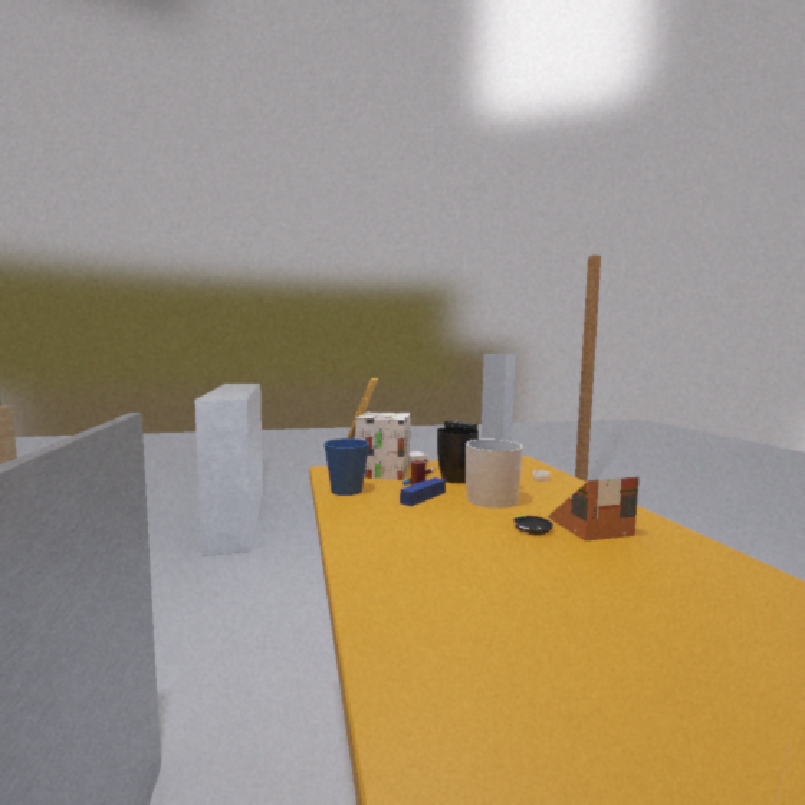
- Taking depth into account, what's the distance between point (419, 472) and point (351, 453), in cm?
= 13
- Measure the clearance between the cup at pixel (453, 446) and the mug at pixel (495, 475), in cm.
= 4
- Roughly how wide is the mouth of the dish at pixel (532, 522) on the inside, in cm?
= 5
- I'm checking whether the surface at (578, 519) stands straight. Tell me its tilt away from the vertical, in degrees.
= 0
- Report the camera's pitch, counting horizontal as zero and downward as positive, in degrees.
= 7
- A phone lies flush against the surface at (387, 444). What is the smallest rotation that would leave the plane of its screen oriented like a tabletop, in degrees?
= 90
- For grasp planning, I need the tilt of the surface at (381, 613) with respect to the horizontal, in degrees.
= 0
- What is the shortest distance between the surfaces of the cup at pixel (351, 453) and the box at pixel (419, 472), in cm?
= 8
